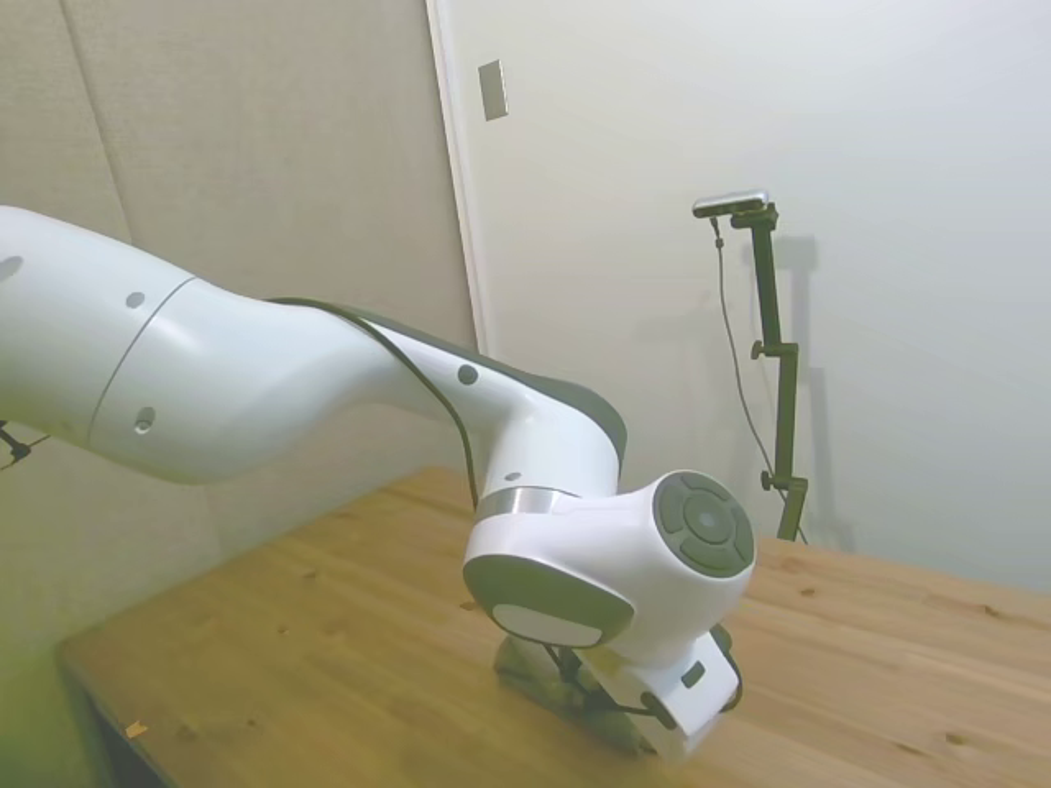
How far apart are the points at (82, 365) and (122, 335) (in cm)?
2.1
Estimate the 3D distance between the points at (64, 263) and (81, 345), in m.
0.042
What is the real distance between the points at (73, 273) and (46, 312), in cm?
2.2
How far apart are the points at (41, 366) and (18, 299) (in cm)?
3.2
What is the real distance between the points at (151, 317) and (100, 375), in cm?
3.5
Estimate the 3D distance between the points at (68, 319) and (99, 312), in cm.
1.3
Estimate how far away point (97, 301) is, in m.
0.304
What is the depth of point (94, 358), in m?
0.300
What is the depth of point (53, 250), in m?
0.306
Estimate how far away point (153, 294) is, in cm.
31.8
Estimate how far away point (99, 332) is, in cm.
30.1
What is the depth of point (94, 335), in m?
0.300
